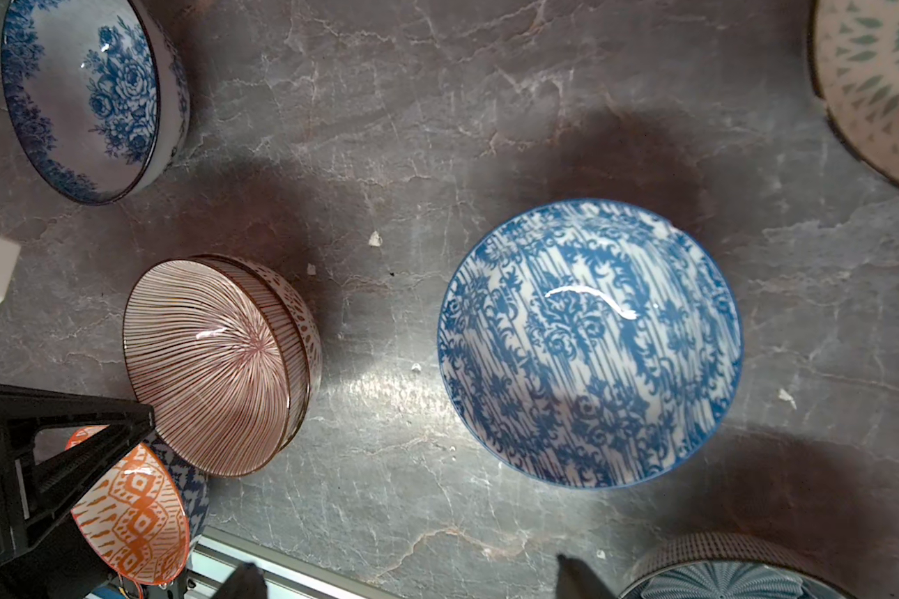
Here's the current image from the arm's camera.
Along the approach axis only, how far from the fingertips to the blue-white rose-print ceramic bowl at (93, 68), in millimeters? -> The blue-white rose-print ceramic bowl at (93, 68): 267 mm.
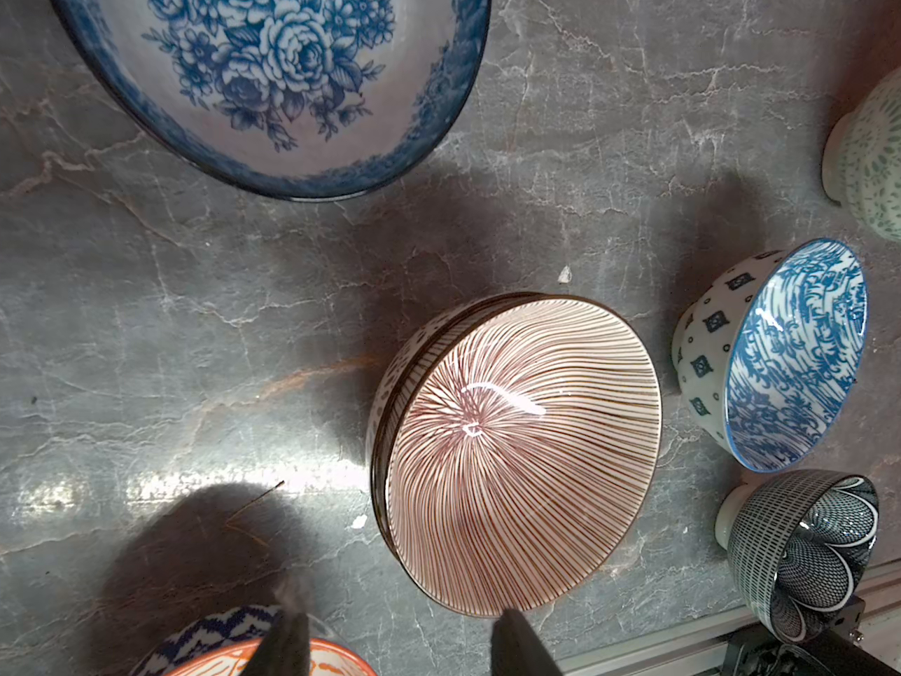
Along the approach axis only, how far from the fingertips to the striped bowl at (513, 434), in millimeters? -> The striped bowl at (513, 434): 118 mm.
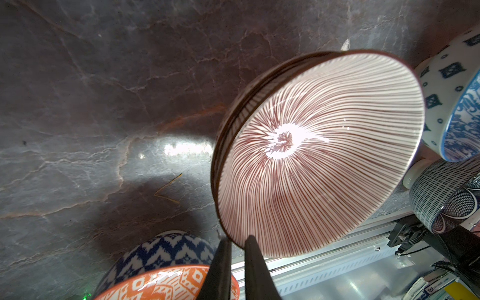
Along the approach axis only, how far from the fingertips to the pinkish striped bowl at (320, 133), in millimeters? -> The pinkish striped bowl at (320, 133): 52 mm.
